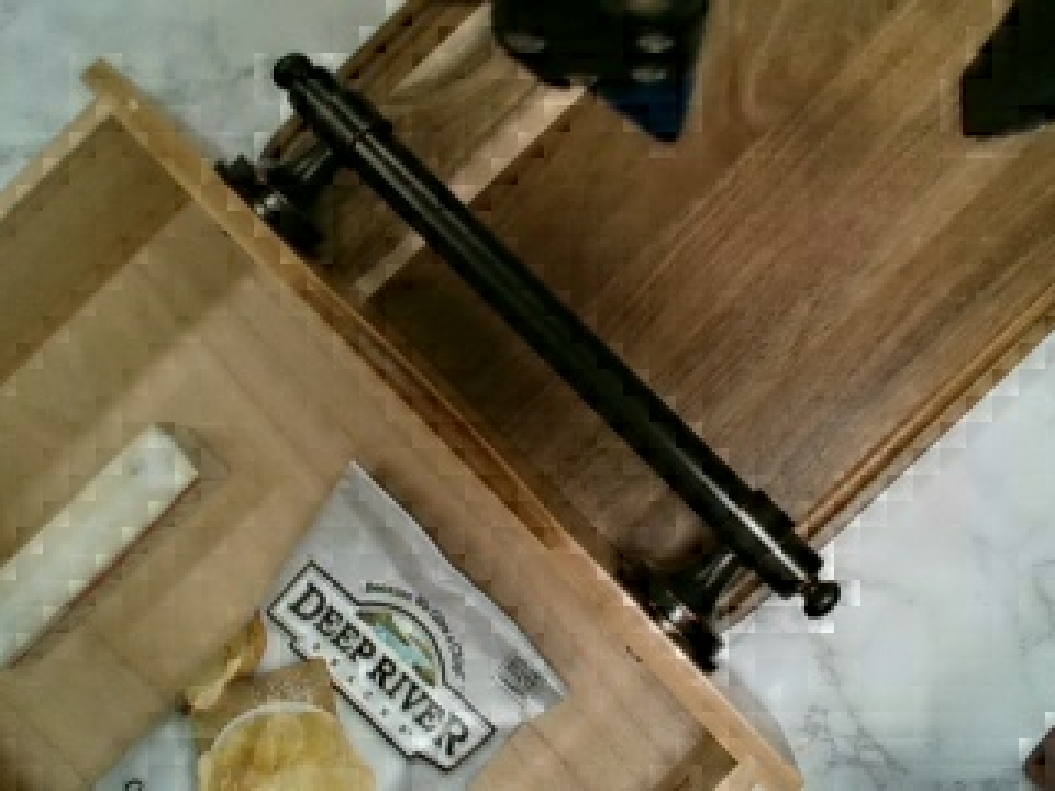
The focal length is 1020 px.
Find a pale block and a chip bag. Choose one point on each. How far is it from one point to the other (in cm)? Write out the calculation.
Pale block: pixel (77, 545), depth: about 41.0 cm
Chip bag: pixel (357, 657), depth: about 40.3 cm
Offset across the image: about 12.2 cm
Depth offset = 41.0 - 40.3 = 0.7 cm
Straight-line distance = sqrt(offset across the image^2 + depth offset^2) = sqrt(12.2^2 + 0.7^2) = 12.2 cm
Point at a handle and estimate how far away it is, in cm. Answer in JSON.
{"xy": [548, 337], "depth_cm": 38.8}
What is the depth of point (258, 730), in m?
0.394
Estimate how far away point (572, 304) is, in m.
0.460
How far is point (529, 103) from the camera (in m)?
0.469
